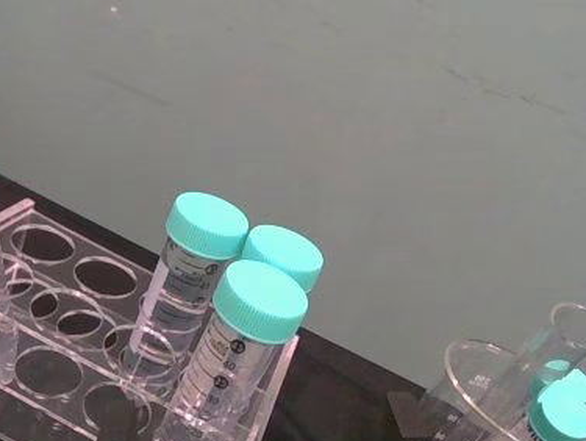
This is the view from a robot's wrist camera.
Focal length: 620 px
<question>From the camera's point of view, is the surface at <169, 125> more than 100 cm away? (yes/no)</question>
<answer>no</answer>
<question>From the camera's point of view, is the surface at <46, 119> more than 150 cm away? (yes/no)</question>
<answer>no</answer>
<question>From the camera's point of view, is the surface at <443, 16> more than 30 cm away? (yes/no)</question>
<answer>yes</answer>
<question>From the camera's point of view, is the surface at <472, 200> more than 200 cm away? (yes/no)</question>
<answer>no</answer>
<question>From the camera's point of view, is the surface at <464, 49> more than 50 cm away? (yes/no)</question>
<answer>yes</answer>
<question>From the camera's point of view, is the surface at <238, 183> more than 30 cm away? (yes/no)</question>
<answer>yes</answer>
